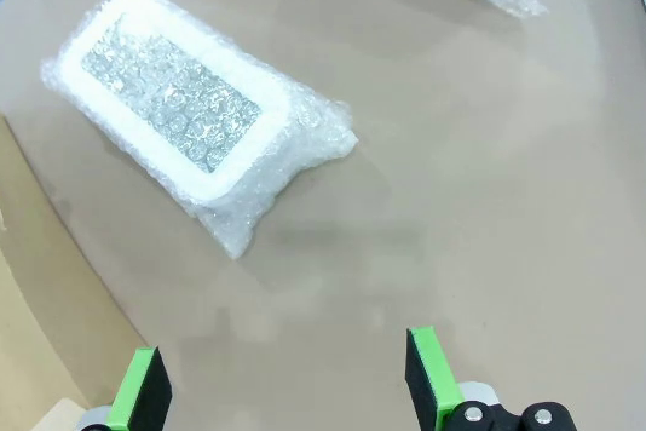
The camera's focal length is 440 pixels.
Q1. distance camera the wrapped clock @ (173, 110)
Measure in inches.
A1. 8.3 in

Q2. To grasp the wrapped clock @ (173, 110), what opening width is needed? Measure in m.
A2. 0.077 m

